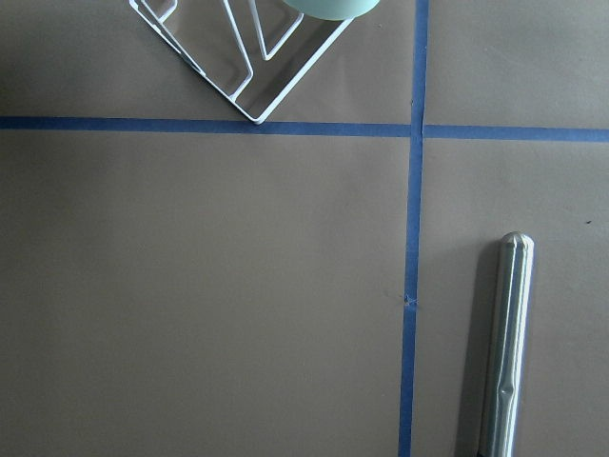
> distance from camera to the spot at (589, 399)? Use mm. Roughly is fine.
I'd say 351mm.
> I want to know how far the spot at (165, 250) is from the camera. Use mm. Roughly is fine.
Maybe 347mm.
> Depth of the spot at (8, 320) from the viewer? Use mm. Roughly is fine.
Somewhere near 351mm.
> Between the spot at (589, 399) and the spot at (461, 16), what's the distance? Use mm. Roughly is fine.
Around 316mm.
